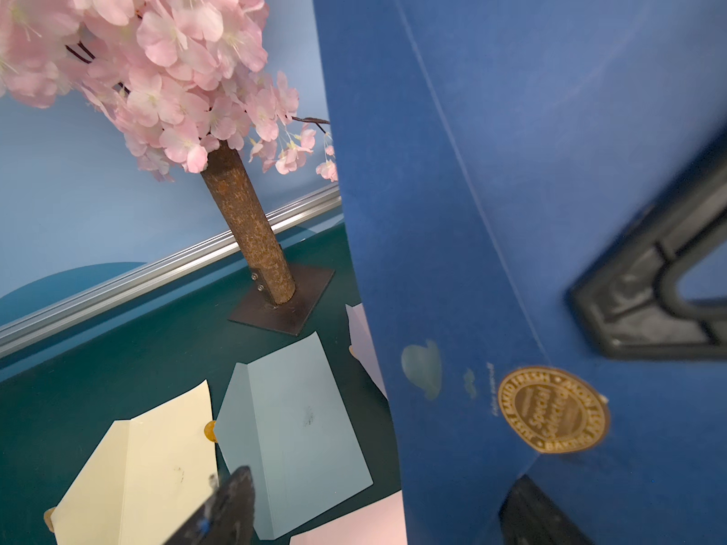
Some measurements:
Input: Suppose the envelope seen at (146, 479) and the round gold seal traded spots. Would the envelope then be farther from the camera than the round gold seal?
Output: No
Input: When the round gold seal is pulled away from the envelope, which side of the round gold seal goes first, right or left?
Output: Right
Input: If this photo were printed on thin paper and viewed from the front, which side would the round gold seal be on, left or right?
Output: Right
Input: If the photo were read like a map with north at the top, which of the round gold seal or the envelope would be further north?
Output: The round gold seal
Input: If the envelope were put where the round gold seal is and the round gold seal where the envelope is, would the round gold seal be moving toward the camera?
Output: No
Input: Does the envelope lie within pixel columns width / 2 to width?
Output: No
